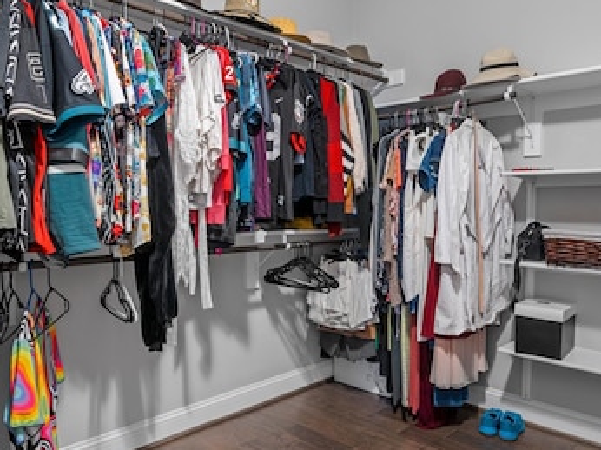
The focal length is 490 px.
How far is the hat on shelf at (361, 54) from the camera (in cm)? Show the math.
Opposite edges: (344, 48), (383, 63)
Actual size: about 24.8 cm
Size in pixels = sqrt((383 - 344)^2 + (63 - 48)^2) = 42 px
Depth = focal length * actual size / size in pixels = 490 * 24.8 / 42 = 289.3 cm
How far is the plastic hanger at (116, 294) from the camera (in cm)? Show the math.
Opposite edges: (113, 258), (134, 323)
Actual size: about 28.9 cm
Size in pixels = sqrt((134 - 113)^2 + (323 - 258)^2) = 68 px
Depth = focal length * actual size / size in pixels = 490 * 28.9 / 68 = 208.2 cm
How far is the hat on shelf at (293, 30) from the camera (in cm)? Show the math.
Opposite edges: (277, 16), (309, 44)
Actual size: about 22.5 cm
Size in pixels = sqrt((309 - 277)^2 + (44 - 16)^2) = 43 px
Depth = focal length * actual size / size in pixels = 490 * 22.5 / 43 = 256.4 cm
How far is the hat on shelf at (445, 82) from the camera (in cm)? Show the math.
Opposite edges: (427, 95), (466, 84)
Actual size: about 22.4 cm
Size in pixels = sqrt((466 - 427)^2 + (95 - 84)^2) = 41 px
Depth = focal length * actual size / size in pixels = 490 * 22.4 / 41 = 267.7 cm
